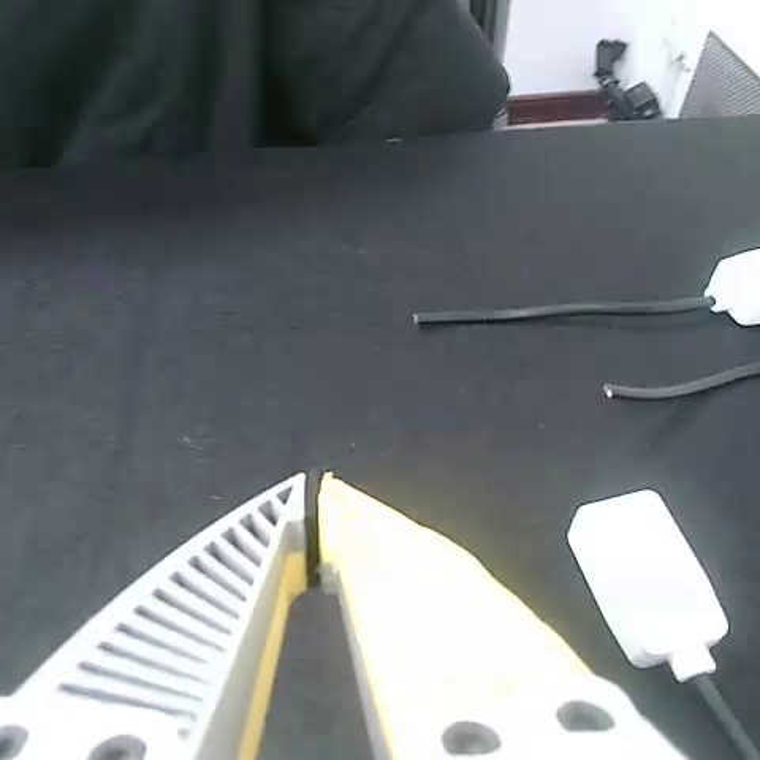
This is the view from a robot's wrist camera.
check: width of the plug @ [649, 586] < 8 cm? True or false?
true
